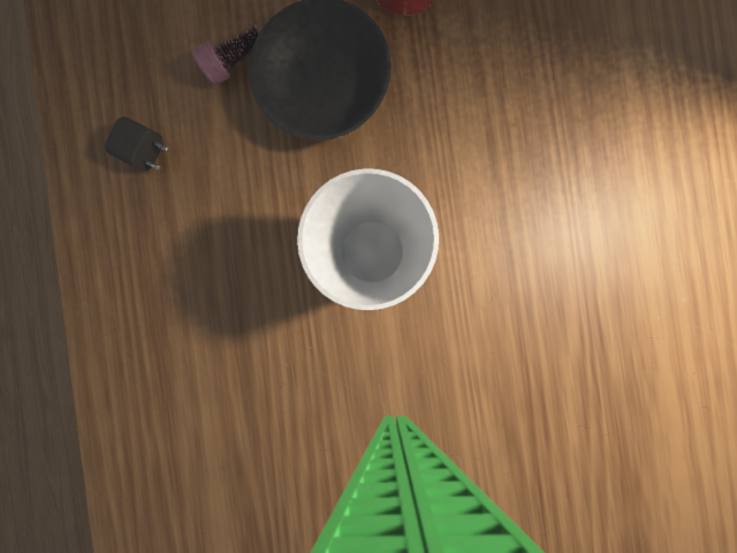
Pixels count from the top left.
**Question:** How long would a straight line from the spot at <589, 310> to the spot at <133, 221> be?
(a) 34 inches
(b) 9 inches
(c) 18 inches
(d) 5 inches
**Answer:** c

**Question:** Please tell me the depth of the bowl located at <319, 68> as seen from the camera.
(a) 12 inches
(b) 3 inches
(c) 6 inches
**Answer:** a

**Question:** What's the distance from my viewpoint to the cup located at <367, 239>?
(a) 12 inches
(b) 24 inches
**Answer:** a

